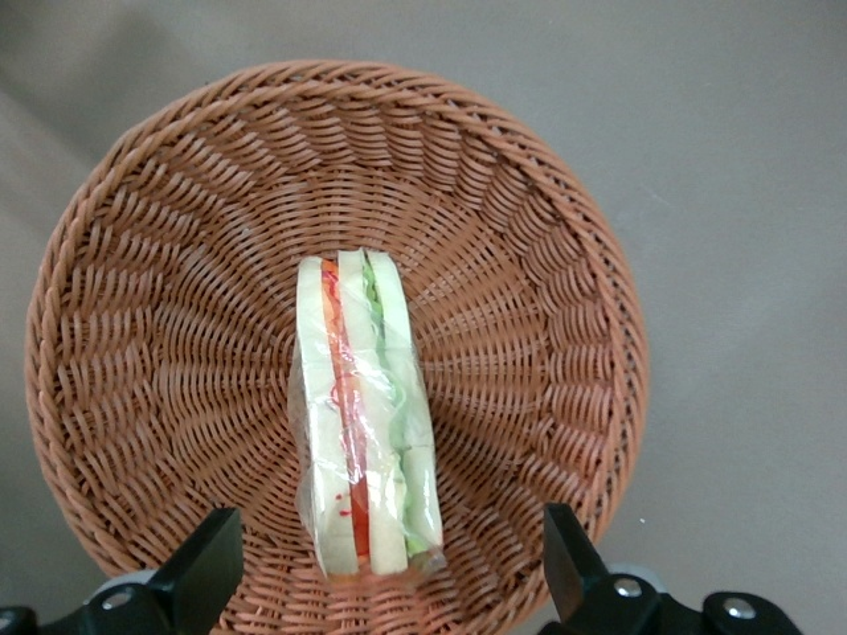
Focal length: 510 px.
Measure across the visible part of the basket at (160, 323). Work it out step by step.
Actual span ≈ 28.8 cm
Edge pixels: (27, 347), (645, 347)
Span in the image = 645 - 27 = 618 px
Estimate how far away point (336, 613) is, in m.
0.27
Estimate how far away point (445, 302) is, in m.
0.28
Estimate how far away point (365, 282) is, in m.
0.24
